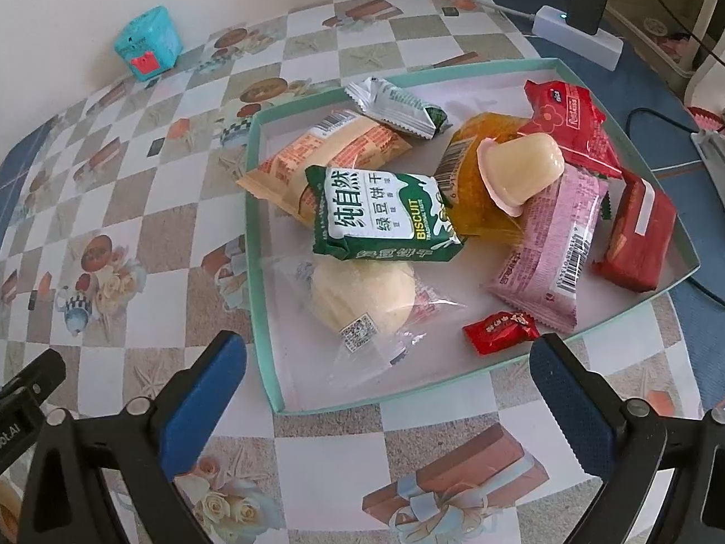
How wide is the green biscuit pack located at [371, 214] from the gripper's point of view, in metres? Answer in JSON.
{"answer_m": 0.045}
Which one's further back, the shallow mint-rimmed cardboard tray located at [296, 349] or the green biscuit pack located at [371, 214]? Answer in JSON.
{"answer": "shallow mint-rimmed cardboard tray"}
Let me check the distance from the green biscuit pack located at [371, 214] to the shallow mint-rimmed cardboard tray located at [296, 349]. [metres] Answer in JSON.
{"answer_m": 0.101}
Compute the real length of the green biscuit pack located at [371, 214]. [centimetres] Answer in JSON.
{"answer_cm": 6.3}
